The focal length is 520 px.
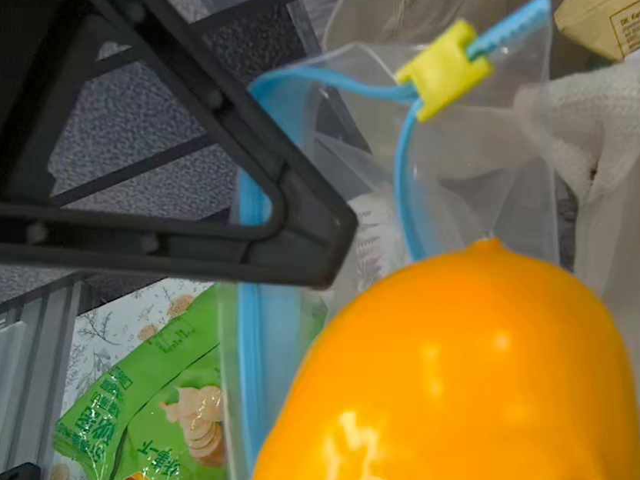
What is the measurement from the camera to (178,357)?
430mm

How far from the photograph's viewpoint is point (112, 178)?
60.9 cm

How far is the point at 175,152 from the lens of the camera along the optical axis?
1.965 ft

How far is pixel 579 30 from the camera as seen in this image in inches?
8.63

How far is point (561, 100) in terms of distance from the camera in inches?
5.16

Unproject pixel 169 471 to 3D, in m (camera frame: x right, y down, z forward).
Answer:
(-0.096, 0.147, 0.369)

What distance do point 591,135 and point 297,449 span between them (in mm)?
112

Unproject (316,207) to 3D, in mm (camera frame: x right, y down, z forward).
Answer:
(1, -5, 99)

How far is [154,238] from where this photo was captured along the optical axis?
3.81 inches

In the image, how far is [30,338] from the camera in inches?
25.15

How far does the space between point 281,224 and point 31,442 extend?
1.751 feet

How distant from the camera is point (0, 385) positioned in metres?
0.607

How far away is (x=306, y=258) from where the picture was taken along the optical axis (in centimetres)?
10.0

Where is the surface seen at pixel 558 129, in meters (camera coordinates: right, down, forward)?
(0.066, -0.029, 0.135)
